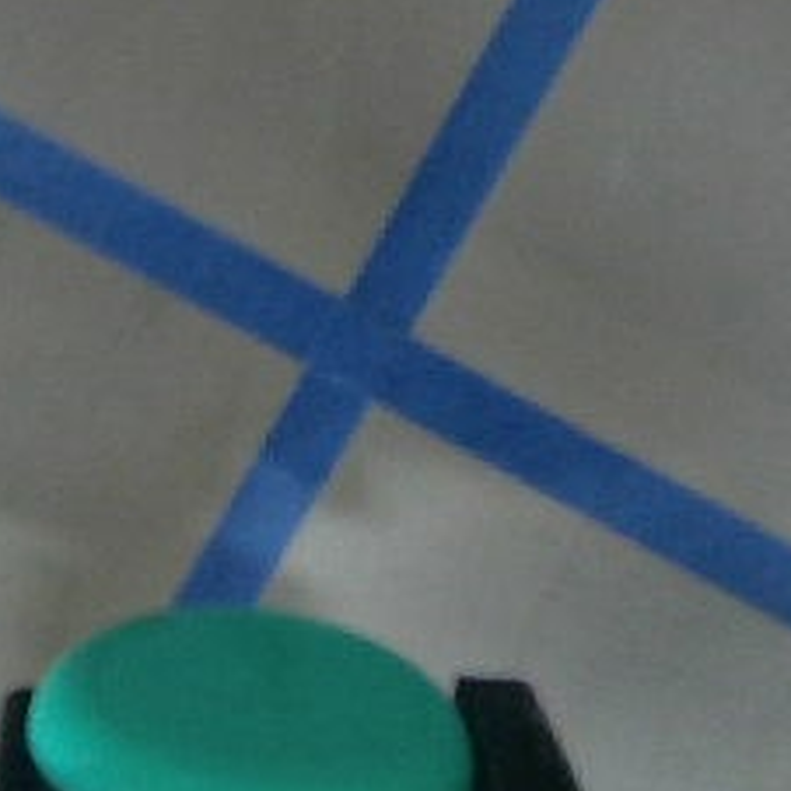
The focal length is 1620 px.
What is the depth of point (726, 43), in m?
0.205
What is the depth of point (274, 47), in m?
0.204
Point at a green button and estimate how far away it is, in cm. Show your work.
Position in the image: (243, 740)
Endpoints: (29, 730), (466, 746)
Apparent span = sqrt((466 - 29)^2 + (746 - 730)^2) = 437 px
Physical span ≈ 3.9 cm
Distance = focal length * physical span / apparent span = 1620 * 3.9 / 437 = 14.5 cm
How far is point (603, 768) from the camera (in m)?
0.219
